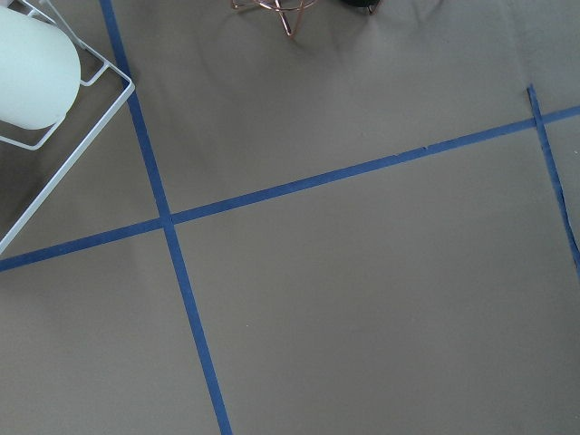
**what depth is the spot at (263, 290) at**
0.40 meters

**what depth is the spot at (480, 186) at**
0.44 meters

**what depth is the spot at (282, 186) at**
0.41 meters

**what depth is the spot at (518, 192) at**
0.45 meters

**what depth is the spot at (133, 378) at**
0.38 meters

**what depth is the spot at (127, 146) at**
0.39 meters

